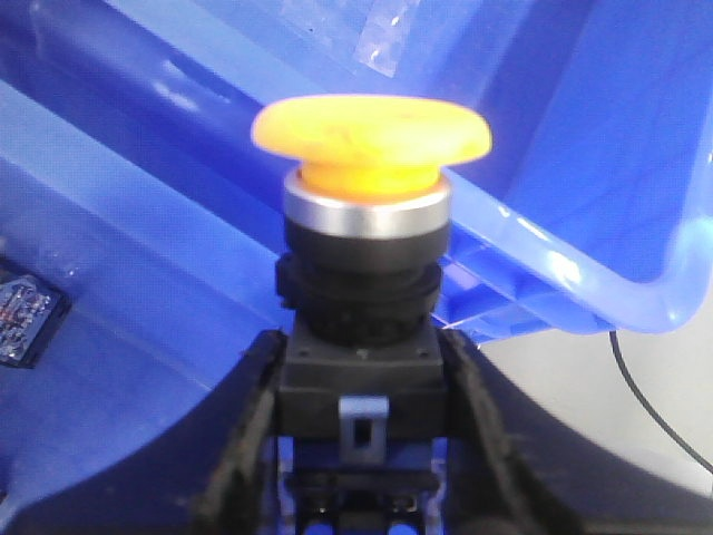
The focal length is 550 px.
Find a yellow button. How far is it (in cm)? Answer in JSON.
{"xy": [364, 147], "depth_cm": 8.7}
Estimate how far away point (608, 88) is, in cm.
29.7
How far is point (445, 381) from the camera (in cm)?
10.3
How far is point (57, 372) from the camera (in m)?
0.237
